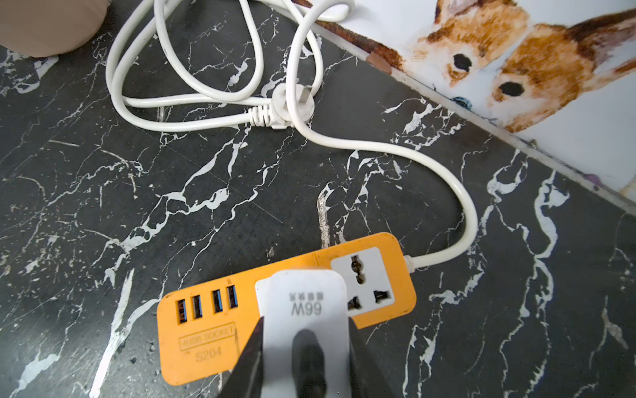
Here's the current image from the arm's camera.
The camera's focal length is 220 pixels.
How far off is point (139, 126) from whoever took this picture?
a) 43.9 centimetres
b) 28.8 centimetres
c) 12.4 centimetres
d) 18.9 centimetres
d) 18.9 centimetres
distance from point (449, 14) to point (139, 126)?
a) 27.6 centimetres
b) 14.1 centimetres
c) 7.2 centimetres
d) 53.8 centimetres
a) 27.6 centimetres
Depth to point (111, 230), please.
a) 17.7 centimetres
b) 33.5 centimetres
a) 17.7 centimetres
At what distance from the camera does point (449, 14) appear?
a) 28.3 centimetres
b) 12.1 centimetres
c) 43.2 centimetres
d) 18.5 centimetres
d) 18.5 centimetres
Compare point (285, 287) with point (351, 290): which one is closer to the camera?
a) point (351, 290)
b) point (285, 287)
b) point (285, 287)
